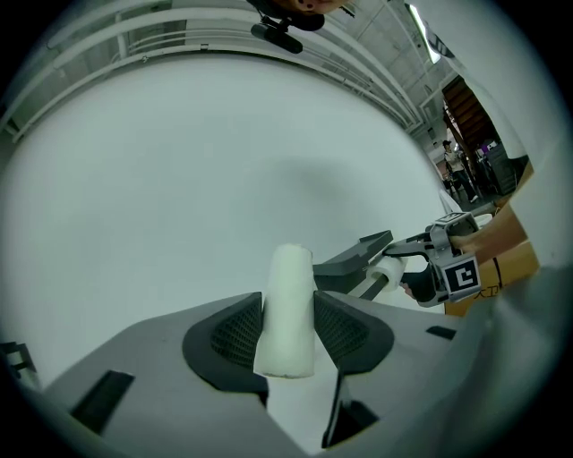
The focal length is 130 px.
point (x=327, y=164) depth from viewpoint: 15.9 inches.
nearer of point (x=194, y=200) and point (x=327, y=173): Point (x=194, y=200).
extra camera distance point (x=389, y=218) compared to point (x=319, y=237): 6.4 inches.
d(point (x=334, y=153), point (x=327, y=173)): 5.5 inches.
